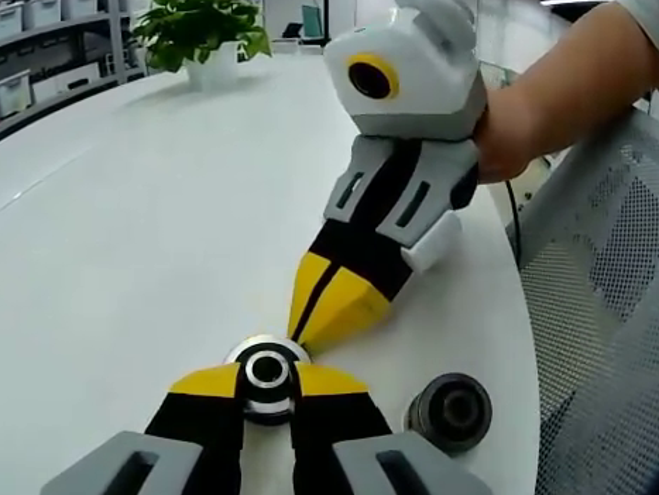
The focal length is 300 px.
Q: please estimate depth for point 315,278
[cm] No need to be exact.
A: Around 15 centimeters
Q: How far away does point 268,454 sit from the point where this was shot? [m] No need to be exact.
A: Around 0.11 meters
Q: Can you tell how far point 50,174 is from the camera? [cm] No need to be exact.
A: Around 28 centimeters
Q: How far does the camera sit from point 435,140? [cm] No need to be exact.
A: Around 14 centimeters
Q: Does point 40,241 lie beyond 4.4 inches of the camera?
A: Yes
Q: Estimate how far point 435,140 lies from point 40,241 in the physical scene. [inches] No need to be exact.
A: Around 13 inches
